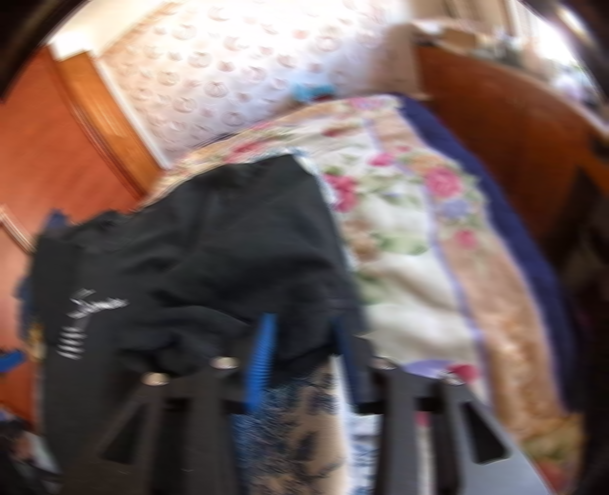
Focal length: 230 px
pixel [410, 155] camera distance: 623 mm
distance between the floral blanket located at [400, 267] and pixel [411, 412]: 414 mm
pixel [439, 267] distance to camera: 403 mm
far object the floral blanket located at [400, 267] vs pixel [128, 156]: Pixel [128, 156]
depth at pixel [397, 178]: 580 mm
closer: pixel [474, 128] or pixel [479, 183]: Pixel [479, 183]
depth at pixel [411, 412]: 52 mm
